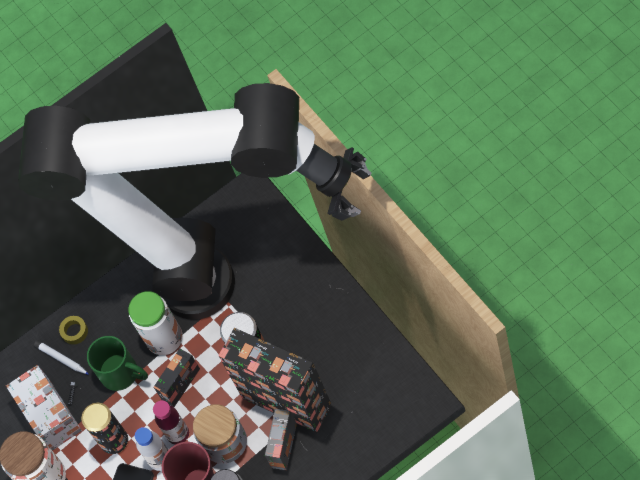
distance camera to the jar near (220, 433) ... 3.51 metres
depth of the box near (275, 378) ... 3.41 metres
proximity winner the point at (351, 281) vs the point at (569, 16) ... the point at (351, 281)
